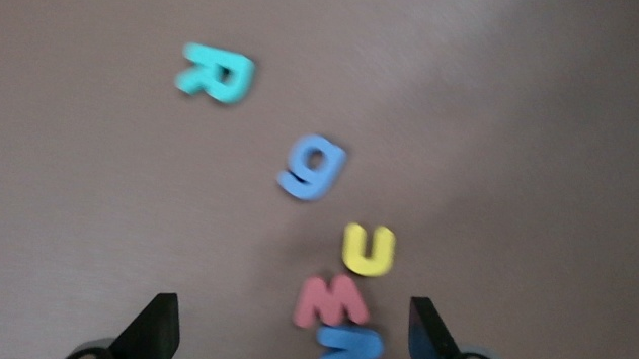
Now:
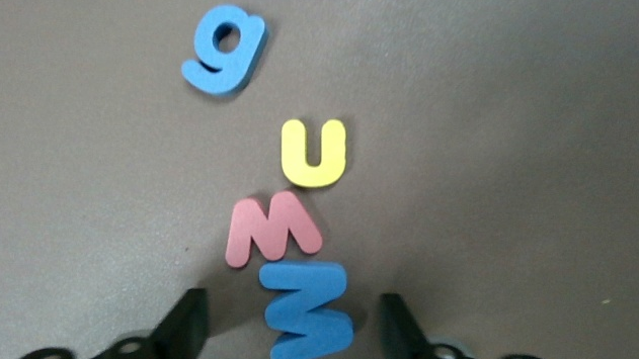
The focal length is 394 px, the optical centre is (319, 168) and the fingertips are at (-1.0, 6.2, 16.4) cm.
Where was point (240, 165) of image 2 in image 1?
[313, 251]
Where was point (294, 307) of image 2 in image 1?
out of view
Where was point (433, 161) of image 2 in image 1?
[457, 265]
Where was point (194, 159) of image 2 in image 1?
[280, 243]
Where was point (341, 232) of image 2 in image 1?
[382, 310]
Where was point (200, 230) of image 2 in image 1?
[275, 295]
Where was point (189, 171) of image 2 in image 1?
[275, 252]
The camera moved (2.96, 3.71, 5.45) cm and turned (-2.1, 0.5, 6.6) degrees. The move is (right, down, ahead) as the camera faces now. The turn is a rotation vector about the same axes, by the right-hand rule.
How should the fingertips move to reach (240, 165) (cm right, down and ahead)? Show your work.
Same point in image 1: (313, 251)
Lens distortion: small
Without the rotation = (313, 251) rotated by (2.1, -0.5, -6.6) degrees = (318, 236)
Shift in x = 318 - 240 = 78 px
Pixels from centre = 318 - 319 = -1 px
Depth = (focal length × move right - pixels from centre × move ahead) / shift = (394 × 2.96 - (-1) × 5.45) / 78 = (1166.24 - (-5.45)) / 78 = 1171.69 / 78 = 15.0 cm
Right of the camera = (x - centre x) × depth / focal length = (240 - 319) × 15.0 / 394 = -3.0 cm
Down from the camera = (y - centre y) × depth / focal length = (165 - 168) × 15.0 / 394 = -0.1 cm
Offset = (right, down, depth) - fingertips = (-3.0, -0.1, 15.0) - (-1.0, 6.2, 16.4) = (-2.0, -6.3, -1.4) cm
Between the fingers? no
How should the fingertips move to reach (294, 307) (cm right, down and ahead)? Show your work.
Same point in image 1: out of view, so can't triangulate
Depth ≈ 14.2 cm
Right of the camera = (x - centre x) × depth / focal length = (294 - 319) × 14.2 / 394 = -0.9 cm
Down from the camera = (y - centre y) × depth / focal length = (307 - 168) × 14.2 / 394 = 5.0 cm
Offset = (right, down, depth) - fingertips = (-0.9, 5.0, 14.2) - (-1.0, 6.2, 16.4) = (0.1, -1.2, -2.2) cm
Between the fingers? maybe
